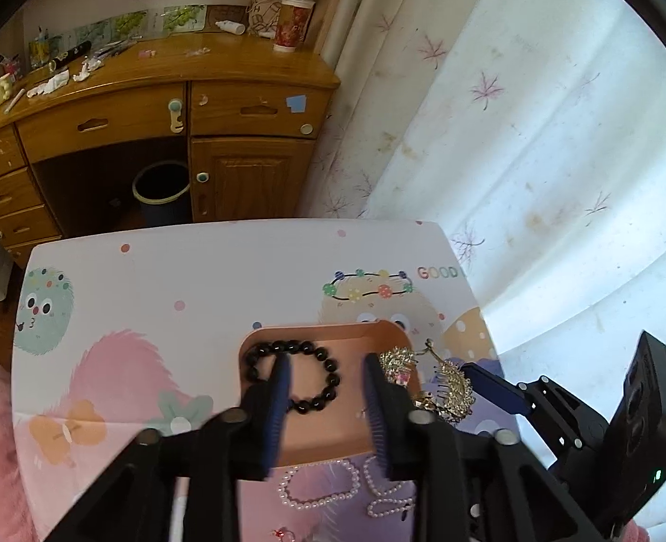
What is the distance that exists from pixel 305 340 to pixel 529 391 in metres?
0.220

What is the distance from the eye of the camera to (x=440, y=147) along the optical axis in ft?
1.300

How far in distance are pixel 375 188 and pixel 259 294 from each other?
0.312m

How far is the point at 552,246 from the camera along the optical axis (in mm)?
291

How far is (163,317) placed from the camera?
0.272 m

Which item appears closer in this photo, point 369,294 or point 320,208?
point 369,294

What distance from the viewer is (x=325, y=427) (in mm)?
262

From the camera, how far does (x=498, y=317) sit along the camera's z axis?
1.276 ft

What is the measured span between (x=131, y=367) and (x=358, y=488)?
0.266 meters

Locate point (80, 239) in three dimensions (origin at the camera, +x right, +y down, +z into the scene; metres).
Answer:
(-0.336, -0.049, 0.276)

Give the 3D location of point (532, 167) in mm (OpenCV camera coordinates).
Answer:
(260, -138, 295)

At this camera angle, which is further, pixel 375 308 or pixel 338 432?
pixel 375 308

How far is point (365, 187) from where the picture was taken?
56.2 cm

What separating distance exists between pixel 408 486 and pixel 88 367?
374mm

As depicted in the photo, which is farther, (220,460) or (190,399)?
(190,399)

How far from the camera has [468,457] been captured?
0.063 m

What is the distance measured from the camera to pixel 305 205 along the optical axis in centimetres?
89.4
